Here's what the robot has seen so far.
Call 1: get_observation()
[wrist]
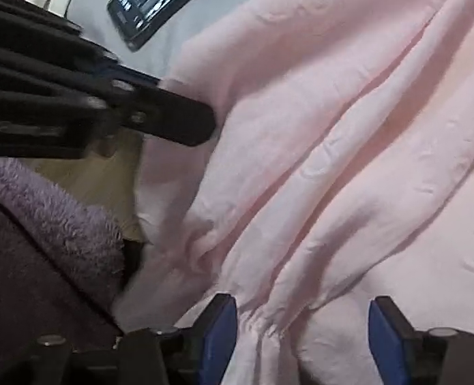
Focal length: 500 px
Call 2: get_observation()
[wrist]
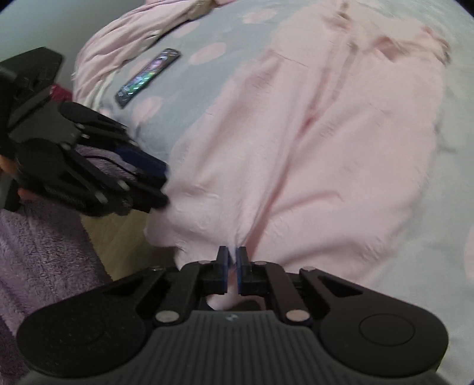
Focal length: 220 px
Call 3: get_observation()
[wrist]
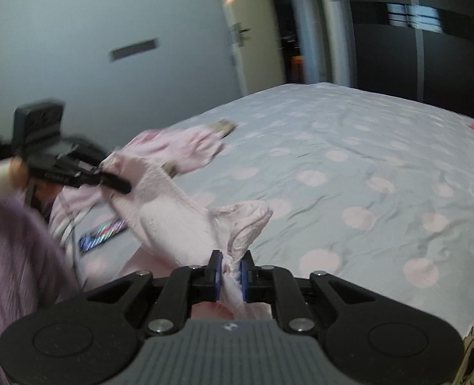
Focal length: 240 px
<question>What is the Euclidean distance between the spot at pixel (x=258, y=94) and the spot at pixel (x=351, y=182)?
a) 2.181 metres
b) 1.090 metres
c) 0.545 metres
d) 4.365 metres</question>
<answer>b</answer>
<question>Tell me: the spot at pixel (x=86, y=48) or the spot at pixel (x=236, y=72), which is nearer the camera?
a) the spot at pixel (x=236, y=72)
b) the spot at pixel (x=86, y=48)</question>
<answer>b</answer>
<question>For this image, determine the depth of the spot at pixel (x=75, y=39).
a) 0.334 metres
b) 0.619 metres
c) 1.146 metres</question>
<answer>c</answer>
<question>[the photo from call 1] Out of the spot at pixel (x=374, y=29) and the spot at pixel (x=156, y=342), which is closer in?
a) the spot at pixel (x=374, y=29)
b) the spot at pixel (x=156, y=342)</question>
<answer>b</answer>
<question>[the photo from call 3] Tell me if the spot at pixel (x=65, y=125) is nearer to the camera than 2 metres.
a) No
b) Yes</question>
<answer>b</answer>
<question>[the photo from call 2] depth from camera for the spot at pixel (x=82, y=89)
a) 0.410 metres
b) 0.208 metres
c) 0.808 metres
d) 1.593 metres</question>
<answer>a</answer>
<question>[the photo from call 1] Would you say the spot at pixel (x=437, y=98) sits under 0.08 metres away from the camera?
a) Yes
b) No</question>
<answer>b</answer>
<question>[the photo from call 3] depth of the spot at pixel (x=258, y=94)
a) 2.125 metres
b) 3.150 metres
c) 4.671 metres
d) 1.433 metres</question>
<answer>d</answer>
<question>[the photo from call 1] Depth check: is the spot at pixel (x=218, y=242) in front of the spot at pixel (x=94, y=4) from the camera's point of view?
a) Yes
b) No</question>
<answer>a</answer>
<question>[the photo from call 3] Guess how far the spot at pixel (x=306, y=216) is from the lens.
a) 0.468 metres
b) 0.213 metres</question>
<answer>a</answer>
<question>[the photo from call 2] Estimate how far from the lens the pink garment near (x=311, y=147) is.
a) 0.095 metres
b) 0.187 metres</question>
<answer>b</answer>
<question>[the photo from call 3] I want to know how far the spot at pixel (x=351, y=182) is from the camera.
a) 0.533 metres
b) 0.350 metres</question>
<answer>a</answer>
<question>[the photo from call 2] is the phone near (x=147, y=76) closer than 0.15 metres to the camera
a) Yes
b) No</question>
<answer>b</answer>
